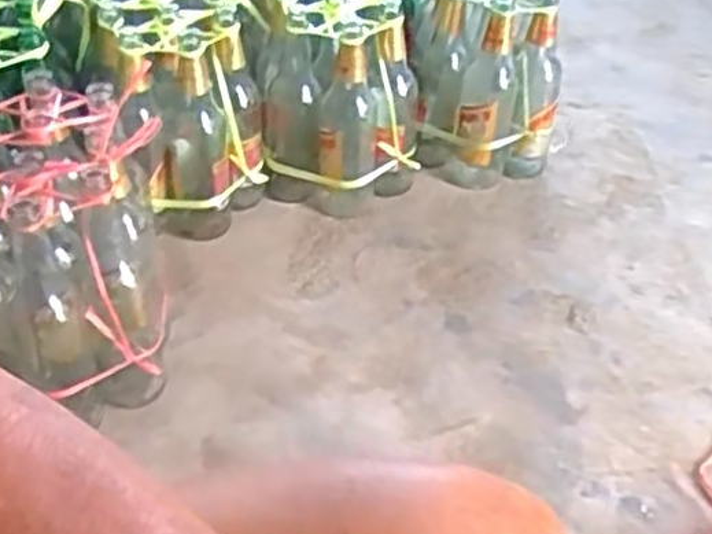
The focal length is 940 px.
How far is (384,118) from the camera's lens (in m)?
1.141

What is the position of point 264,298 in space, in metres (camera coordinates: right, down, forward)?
(-0.107, 0.036, 1.088)

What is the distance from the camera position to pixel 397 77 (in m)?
1.132

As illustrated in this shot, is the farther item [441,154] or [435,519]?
[441,154]

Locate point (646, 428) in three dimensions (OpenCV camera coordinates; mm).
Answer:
(304, 169, 1001)

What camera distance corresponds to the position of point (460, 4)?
1151 millimetres

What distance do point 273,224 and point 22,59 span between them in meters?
0.367

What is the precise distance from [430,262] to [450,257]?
1.06 inches

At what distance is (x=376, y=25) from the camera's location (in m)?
1.063

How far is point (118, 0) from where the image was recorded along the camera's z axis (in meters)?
1.093

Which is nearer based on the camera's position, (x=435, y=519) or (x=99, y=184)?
(x=435, y=519)

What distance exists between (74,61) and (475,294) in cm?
59.0

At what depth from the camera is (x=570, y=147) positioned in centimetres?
138.9

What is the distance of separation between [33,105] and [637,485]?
70.1 cm

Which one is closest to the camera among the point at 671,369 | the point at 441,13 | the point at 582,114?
the point at 671,369

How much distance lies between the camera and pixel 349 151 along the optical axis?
1.140 m

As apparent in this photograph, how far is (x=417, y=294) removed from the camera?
1.108 m

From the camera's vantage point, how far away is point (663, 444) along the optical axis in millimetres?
988

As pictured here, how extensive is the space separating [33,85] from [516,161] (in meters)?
0.649

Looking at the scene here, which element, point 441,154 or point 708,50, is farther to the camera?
point 708,50

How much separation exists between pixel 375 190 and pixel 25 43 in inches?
18.46

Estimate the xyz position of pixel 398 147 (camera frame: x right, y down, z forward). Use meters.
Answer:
(0.053, -0.151, 1.181)

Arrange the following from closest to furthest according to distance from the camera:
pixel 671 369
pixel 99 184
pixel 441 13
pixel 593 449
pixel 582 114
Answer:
1. pixel 99 184
2. pixel 593 449
3. pixel 671 369
4. pixel 441 13
5. pixel 582 114
